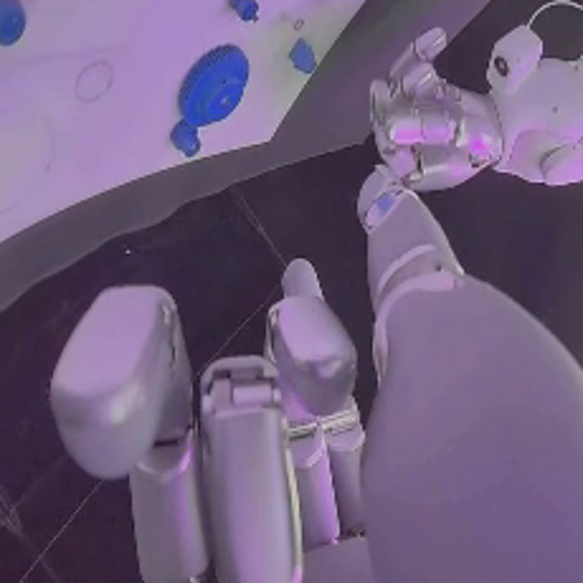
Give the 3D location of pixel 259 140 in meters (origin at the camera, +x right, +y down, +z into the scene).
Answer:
(-0.044, -0.149, 0.420)

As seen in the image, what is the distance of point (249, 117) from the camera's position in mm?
355

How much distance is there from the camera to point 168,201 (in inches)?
14.19

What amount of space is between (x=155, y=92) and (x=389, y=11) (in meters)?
0.287

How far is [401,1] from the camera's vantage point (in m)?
0.346

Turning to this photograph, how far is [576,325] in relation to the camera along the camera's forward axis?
898mm

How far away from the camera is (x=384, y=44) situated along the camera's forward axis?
42.5 cm

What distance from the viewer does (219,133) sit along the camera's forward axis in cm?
33.6

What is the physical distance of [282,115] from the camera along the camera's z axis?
0.407m

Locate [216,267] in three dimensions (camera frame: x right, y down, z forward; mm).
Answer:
(-174, -45, 803)

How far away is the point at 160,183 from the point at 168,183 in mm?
12

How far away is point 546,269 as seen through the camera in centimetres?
89.4

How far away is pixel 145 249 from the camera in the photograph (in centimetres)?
70.8

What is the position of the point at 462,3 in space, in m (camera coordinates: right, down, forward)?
(0.254, -0.402, 0.455)
